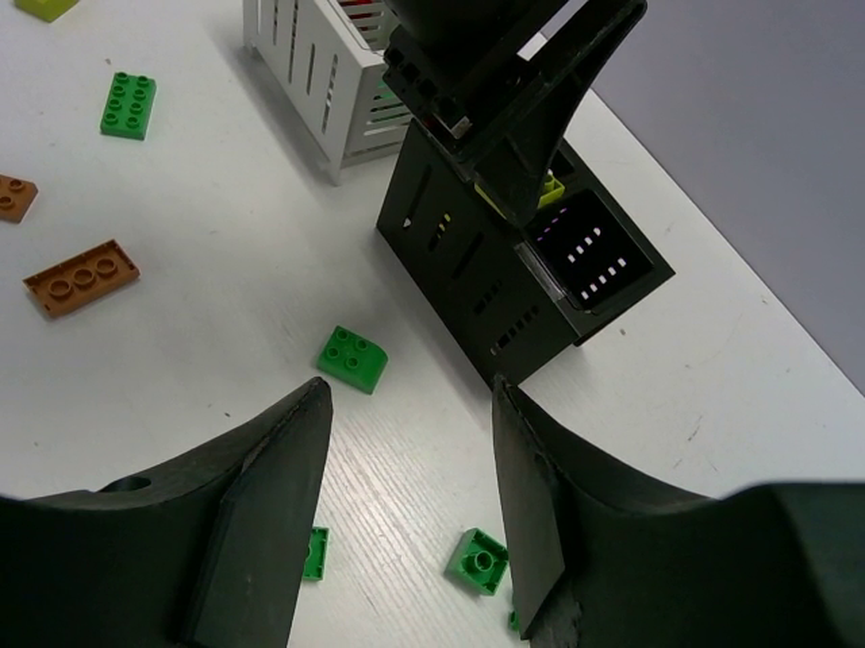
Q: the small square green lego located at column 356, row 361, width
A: around 0.047 m
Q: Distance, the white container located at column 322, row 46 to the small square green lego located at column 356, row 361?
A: around 0.241 m
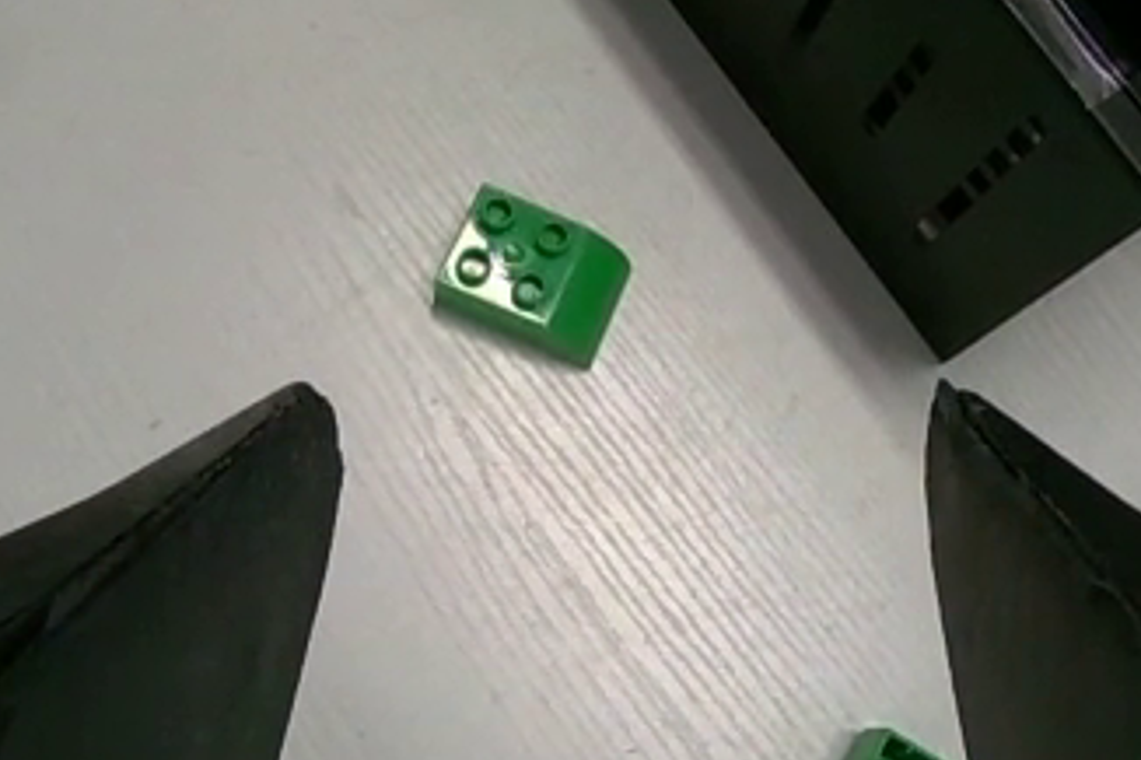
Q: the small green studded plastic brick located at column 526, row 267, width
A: around 0.047 m
